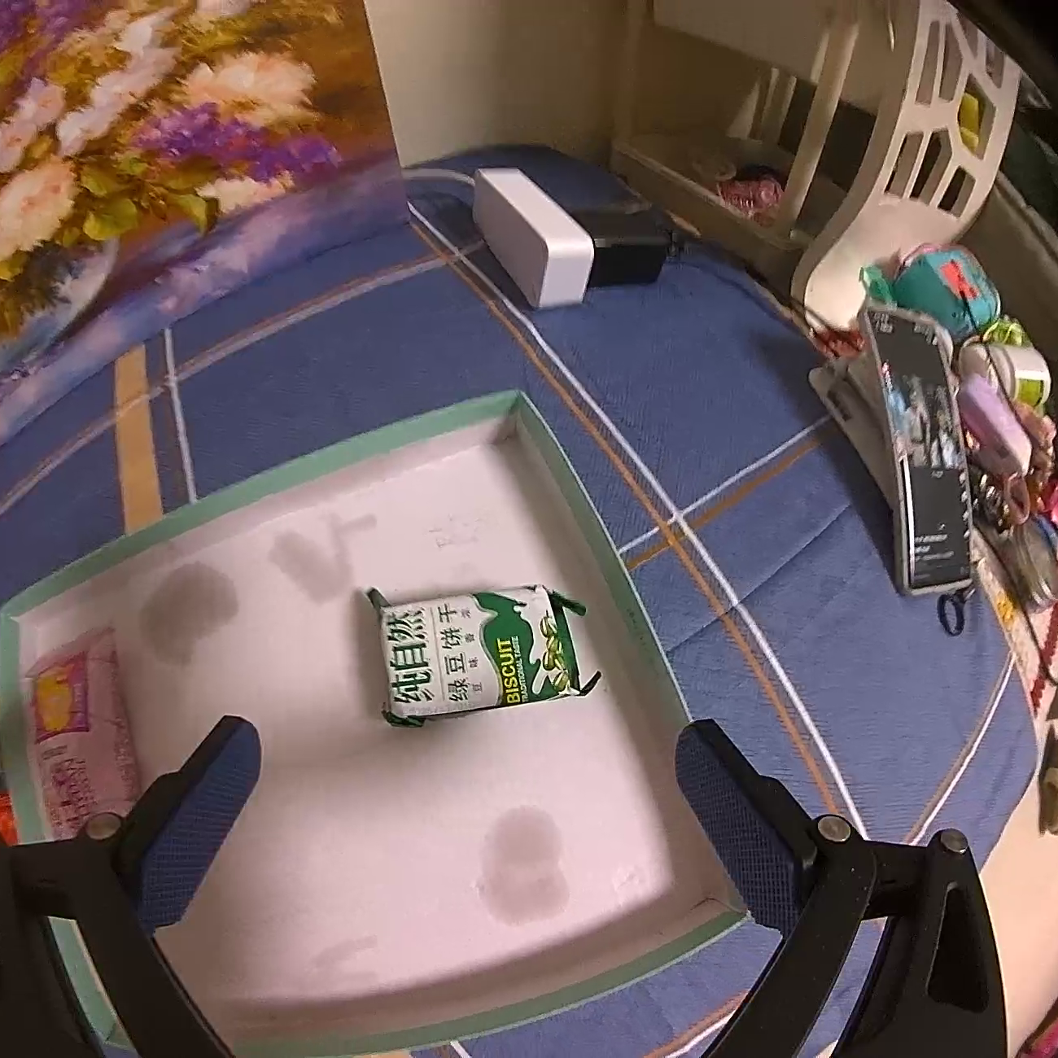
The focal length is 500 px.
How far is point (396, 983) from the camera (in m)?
0.149
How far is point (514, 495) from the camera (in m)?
0.218
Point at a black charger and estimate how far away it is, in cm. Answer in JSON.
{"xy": [622, 241], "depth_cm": 23.6}
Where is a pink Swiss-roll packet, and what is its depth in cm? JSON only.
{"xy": [76, 732], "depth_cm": 15.3}
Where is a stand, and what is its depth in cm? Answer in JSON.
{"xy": [857, 411], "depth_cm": 22.7}
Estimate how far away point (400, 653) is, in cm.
17.1
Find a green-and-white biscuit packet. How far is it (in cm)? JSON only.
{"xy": [474, 655], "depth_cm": 16.8}
